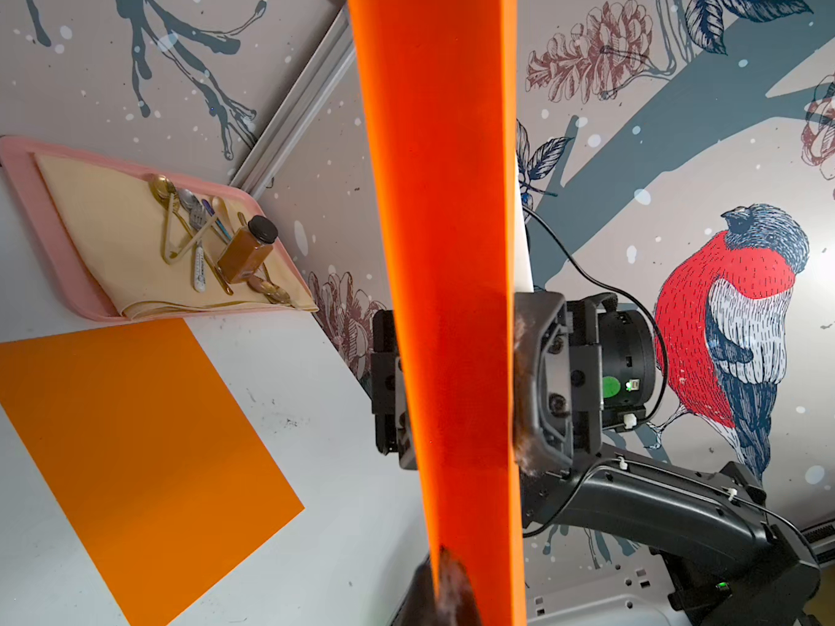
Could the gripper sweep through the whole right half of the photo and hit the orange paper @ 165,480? no
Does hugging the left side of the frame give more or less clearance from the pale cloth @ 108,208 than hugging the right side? less
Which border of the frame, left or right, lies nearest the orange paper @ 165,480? left
